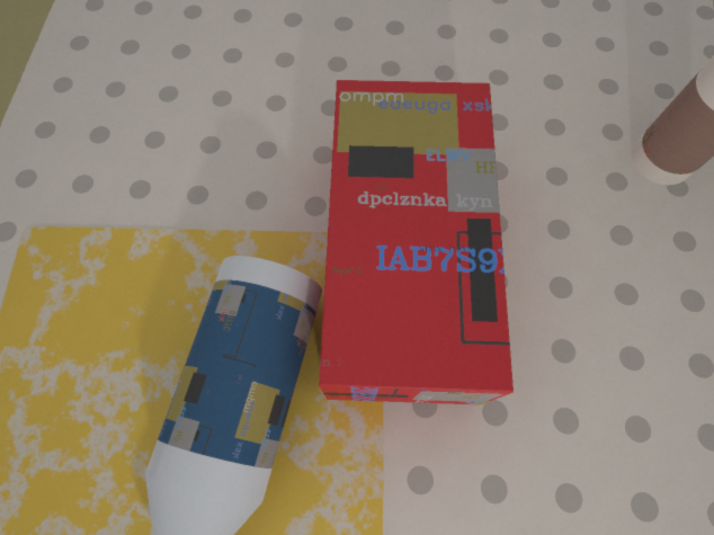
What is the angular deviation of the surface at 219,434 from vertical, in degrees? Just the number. 78
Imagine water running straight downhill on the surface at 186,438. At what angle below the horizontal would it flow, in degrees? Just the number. 16
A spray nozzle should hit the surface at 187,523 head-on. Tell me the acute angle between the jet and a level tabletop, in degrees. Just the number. 61
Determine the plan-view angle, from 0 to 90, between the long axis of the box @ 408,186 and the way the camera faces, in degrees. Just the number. 2
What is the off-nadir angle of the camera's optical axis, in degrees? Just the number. 21
